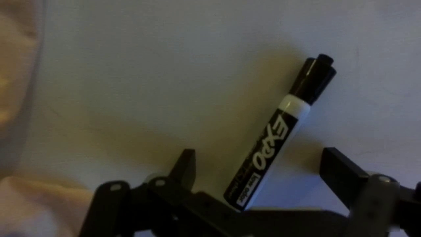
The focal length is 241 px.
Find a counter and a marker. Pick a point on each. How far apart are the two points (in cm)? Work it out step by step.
Counter: at (131, 82), depth ~ 14.6 cm
Marker: at (273, 139), depth ~ 14.0 cm
Gap in the image plane ~ 9.1 cm
Depth gap = 14.6 - 14.0 = 0.6 cm
Distance = sqrt(gap in the image plane**2 + depth gap**2) = sqrt(9.1**2 + 0.6**2) = 9.1 cm
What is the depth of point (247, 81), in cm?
14.9
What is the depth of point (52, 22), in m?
0.14
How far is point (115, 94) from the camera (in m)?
0.15
